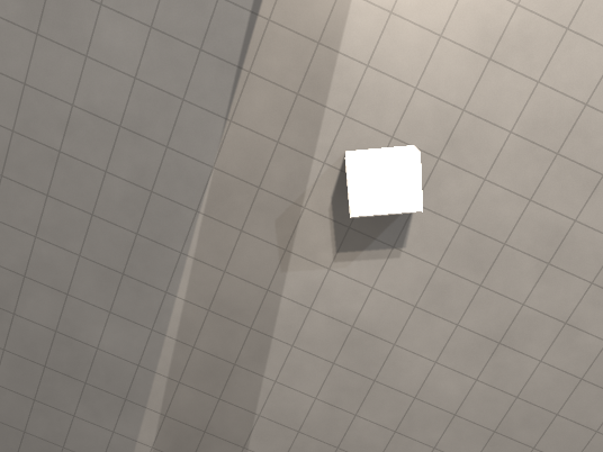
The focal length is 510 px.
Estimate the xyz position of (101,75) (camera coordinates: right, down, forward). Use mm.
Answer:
(-144, -108, 372)

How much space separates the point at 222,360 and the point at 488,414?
228mm

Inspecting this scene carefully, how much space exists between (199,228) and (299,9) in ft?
0.58

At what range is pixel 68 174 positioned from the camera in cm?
39.5

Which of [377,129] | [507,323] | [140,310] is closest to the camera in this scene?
[377,129]

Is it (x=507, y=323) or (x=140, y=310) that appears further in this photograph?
(x=140, y=310)

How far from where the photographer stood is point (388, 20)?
34.2cm

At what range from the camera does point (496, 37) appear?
13.31 inches

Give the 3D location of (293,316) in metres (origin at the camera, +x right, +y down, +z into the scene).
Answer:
(-0.007, 0.073, 0.409)

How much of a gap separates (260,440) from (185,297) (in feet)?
0.48

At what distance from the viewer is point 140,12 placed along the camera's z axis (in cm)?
35.7

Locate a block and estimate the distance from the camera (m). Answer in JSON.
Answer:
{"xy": [384, 181], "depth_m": 0.332}

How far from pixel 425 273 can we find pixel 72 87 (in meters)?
0.30

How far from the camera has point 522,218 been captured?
1.212 ft

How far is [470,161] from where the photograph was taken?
0.36 metres

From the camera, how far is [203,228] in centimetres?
39.6

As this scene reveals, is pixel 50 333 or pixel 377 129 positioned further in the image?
pixel 50 333

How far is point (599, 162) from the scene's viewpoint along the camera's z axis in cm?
35.3
